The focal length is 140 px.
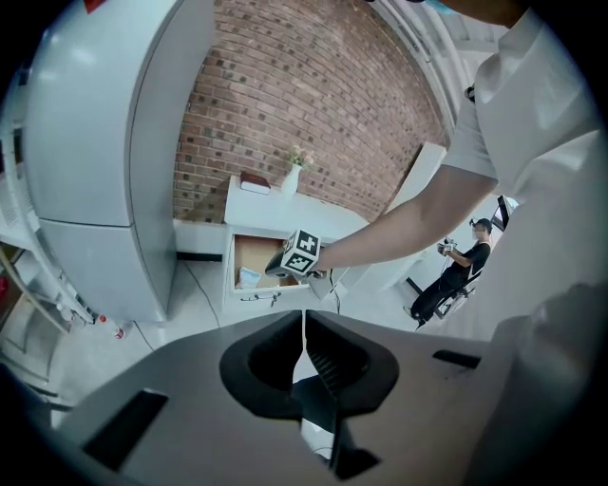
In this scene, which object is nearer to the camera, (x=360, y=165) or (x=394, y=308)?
(x=360, y=165)

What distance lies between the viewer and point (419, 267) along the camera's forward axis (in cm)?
255.1

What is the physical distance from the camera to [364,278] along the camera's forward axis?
2173 mm

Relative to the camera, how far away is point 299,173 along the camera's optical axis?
3.917 ft

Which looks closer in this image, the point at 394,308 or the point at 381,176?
the point at 381,176

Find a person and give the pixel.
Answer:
[457, 280]

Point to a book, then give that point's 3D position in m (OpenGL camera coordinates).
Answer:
[254, 185], at (-0.310, 0.328, -0.787)

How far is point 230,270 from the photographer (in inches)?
21.83

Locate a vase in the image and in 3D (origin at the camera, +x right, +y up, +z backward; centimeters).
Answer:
(293,177), at (-10.1, 47.6, -100.8)

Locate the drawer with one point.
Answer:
(262, 253)

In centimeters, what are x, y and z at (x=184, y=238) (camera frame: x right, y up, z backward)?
(-107.5, 2.2, -104.6)

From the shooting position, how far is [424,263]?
8.125 ft

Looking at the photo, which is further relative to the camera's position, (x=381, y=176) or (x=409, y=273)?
(x=409, y=273)

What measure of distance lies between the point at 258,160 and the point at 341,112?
816mm

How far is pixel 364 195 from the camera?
1693mm

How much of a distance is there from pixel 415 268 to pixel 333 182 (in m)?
2.639

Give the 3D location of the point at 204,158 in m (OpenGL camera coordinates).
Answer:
(-0.719, 0.588, -0.805)

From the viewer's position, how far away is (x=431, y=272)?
234.7 cm

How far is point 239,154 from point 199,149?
0.293 m

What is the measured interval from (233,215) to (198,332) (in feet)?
2.882

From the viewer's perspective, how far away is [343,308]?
1.521 meters
